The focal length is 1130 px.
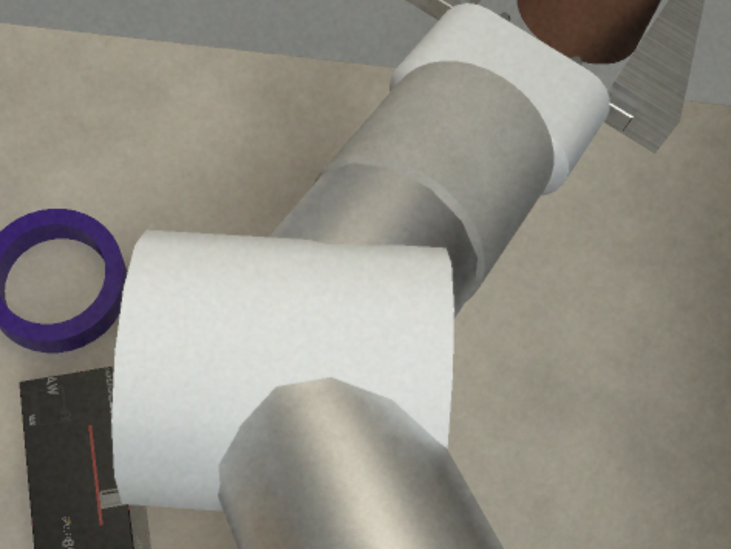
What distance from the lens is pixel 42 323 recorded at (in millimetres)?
757

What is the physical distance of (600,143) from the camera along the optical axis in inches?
34.04

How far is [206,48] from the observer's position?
0.881 metres

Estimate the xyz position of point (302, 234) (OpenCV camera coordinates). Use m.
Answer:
(-0.020, -0.013, 0.356)

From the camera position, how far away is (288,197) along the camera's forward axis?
833mm

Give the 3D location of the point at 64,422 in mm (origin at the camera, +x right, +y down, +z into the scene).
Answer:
(-177, 87, 652)

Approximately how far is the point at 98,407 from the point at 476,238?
1.152ft

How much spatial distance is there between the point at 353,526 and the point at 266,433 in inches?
1.57

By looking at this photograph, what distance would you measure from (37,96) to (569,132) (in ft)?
1.779

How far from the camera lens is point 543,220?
83.6 centimetres

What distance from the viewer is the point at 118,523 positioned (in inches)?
24.82

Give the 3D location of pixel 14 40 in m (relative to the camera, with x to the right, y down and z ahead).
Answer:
(-0.276, -0.184, 0.875)

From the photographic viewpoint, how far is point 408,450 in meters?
0.300

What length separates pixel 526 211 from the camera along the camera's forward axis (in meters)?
0.413

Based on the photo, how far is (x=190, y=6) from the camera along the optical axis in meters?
1.952
